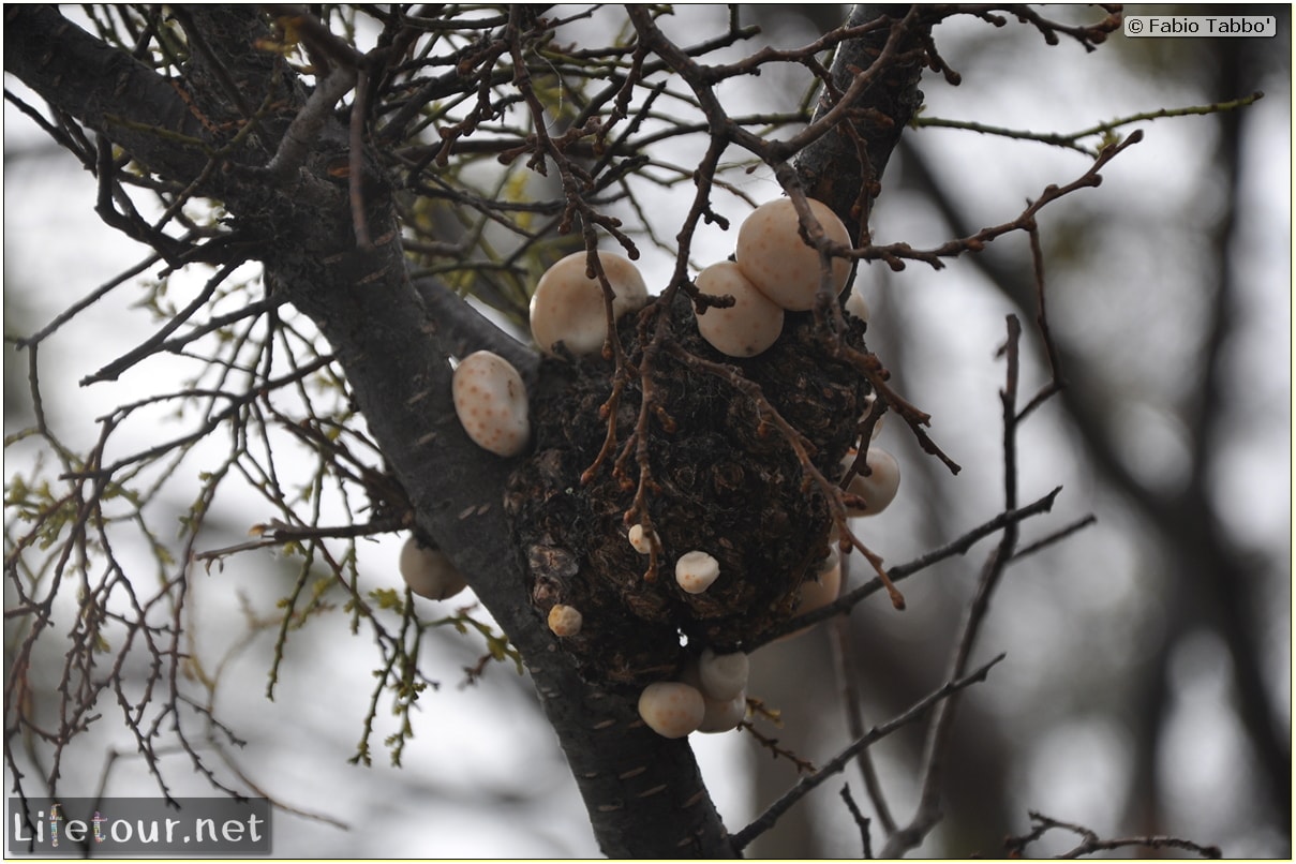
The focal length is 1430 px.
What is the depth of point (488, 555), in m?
0.370
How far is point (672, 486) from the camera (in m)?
0.334
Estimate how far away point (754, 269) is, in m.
0.330
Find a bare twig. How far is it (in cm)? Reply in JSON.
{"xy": [853, 750], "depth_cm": 37.5}
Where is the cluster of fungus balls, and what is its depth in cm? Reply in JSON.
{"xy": [678, 466], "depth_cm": 33.5}
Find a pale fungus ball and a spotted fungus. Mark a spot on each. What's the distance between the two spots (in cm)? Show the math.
Pale fungus ball: pixel (582, 302), depth ≈ 36.2 cm
Spotted fungus: pixel (491, 403), depth ≈ 36.1 cm
Offset in the image plane ≈ 3.4 cm
Depth offset = 36.2 − 36.1 = 0.1 cm
Distance = √(offset in the image plane² + depth offset²) = √(3.4² + 0.1²) = 3.4 cm
